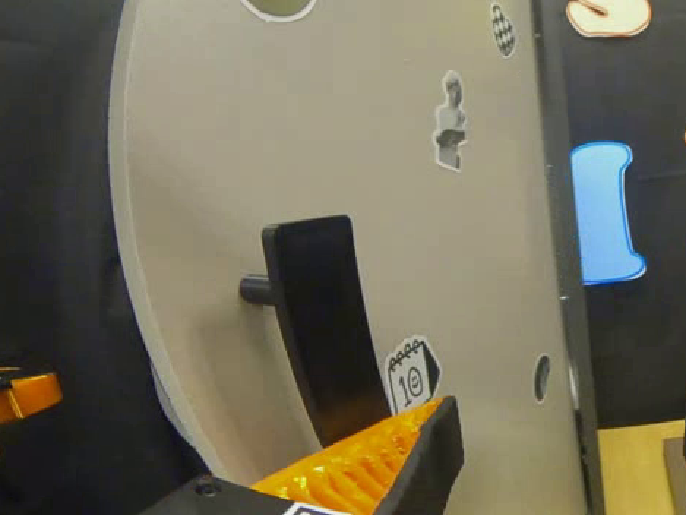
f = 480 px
> Could you estimate how far the point at column 631, row 492 is from the camera?
about 569 mm
> Which is further off, the point at column 670, row 411 or the point at column 392, row 449?
the point at column 670, row 411
> What distance separates the point at column 632, row 32 from the camera?
about 694 mm
> In this picture, how far from the camera is the point at column 613, row 277?
about 752 mm
> Let me check the distance from the point at column 392, row 449 to the point at column 631, row 492.
about 712 mm
> How far apart are the point at column 670, row 411 and the point at column 613, row 277 in real space, point to point?
about 369 mm
> Hey, which is nearer the camera, the point at column 625, row 505 or the point at column 661, row 367?
the point at column 625, row 505
